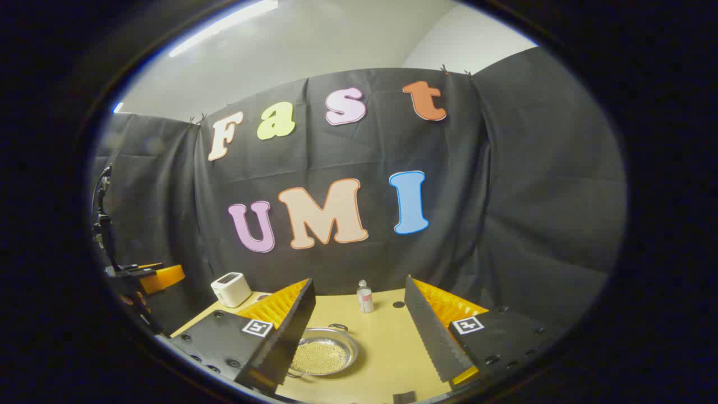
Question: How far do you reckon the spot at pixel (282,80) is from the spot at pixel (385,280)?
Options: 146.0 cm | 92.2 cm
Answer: 146.0 cm

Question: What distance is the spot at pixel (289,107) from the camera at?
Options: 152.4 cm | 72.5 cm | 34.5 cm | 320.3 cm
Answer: 72.5 cm

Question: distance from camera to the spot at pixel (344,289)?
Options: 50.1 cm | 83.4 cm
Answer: 83.4 cm

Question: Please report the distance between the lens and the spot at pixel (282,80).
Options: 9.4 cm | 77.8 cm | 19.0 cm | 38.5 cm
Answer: 77.8 cm

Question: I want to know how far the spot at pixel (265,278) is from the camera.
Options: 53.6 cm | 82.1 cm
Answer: 82.1 cm

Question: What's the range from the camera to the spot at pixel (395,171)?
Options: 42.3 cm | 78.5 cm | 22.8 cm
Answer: 78.5 cm

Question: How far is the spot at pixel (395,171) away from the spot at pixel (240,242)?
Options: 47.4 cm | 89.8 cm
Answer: 89.8 cm

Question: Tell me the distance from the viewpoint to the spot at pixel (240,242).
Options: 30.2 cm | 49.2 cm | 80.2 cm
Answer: 80.2 cm

